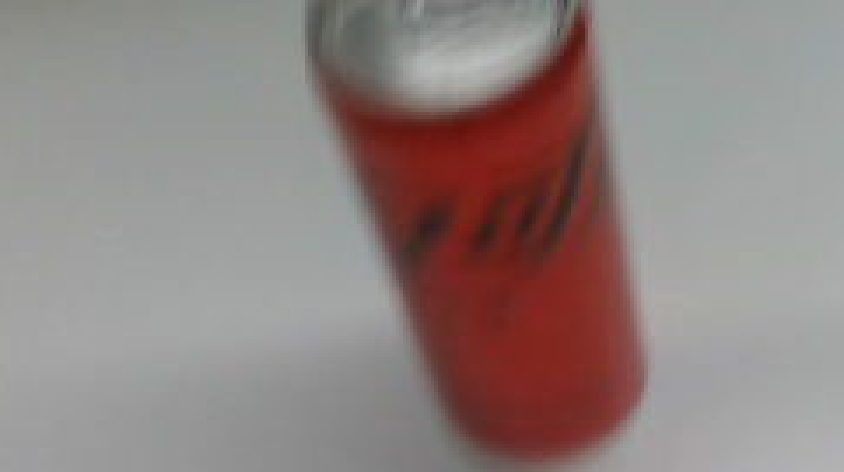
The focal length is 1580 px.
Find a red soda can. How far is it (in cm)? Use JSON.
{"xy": [446, 12], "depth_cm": 30.3}
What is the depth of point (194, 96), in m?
0.51
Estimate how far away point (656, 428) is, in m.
0.41
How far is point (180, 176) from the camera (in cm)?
48.2
